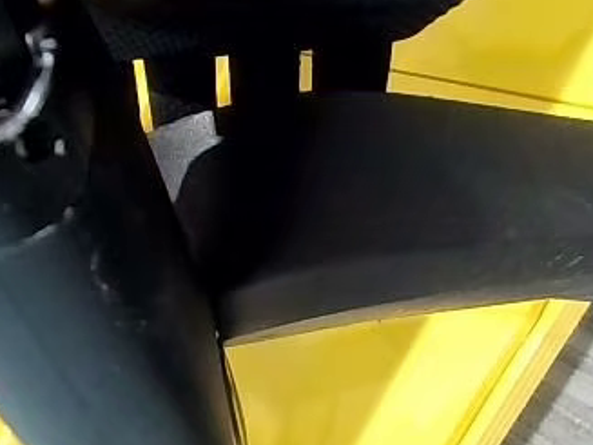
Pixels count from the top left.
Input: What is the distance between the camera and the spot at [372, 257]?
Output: around 10.0 centimeters
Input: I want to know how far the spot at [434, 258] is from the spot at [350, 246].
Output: around 1.9 centimeters
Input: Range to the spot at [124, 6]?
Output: around 6.4 centimeters
